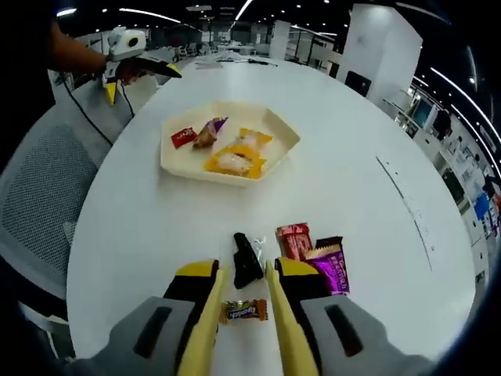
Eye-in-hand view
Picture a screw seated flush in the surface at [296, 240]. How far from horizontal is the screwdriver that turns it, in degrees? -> Roughly 75°
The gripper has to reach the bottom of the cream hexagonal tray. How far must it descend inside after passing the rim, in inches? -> Roughly 1.1 inches
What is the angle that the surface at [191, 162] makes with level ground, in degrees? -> Roughly 0°
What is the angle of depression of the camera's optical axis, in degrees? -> Roughly 50°
